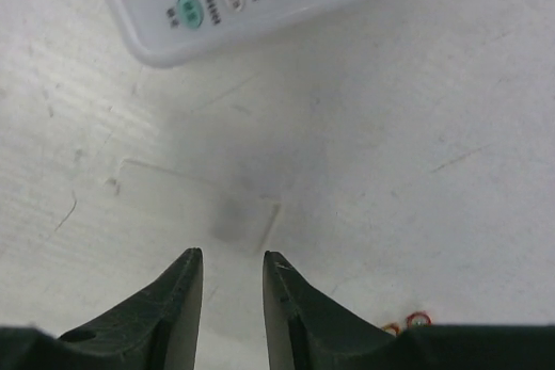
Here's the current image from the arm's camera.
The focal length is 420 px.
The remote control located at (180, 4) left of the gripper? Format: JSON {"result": true}
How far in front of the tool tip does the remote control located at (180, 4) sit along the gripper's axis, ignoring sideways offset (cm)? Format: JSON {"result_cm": 2.5}
